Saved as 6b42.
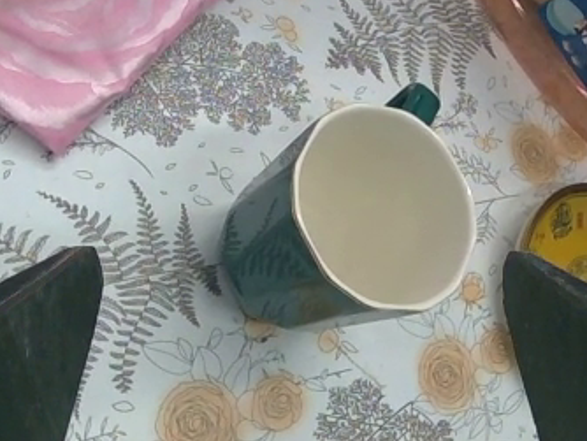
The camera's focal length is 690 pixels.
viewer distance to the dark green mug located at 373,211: 10.8 inches
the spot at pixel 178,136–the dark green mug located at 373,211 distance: 5.0 inches
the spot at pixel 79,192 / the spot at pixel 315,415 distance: 6.3 inches
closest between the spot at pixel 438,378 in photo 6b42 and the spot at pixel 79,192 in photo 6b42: the spot at pixel 79,192 in photo 6b42
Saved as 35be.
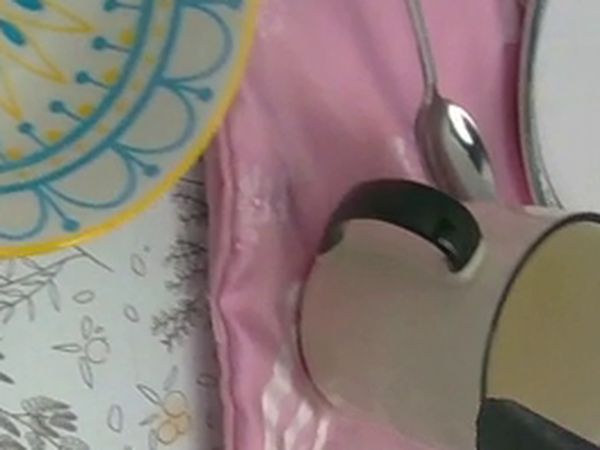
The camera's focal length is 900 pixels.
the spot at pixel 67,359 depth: 10.3 inches
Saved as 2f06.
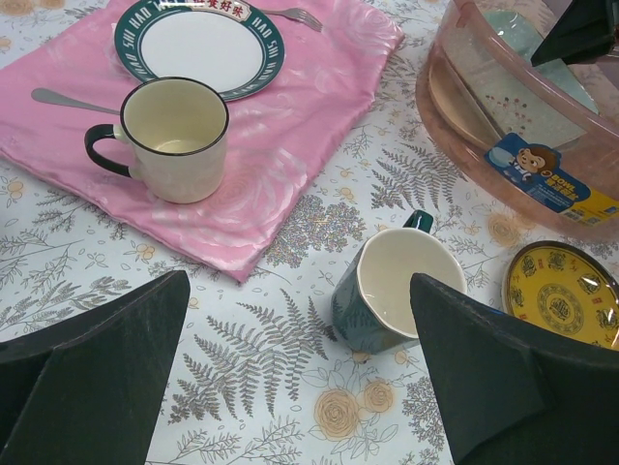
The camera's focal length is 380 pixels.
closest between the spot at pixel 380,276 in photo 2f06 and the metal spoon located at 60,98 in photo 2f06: the spot at pixel 380,276 in photo 2f06
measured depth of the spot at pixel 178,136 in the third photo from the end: 14.0 inches
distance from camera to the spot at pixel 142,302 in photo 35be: 10.9 inches
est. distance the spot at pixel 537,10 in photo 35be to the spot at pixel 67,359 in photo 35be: 8.9 inches
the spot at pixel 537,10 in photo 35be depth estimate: 14.3 inches
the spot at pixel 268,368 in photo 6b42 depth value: 13.6 inches
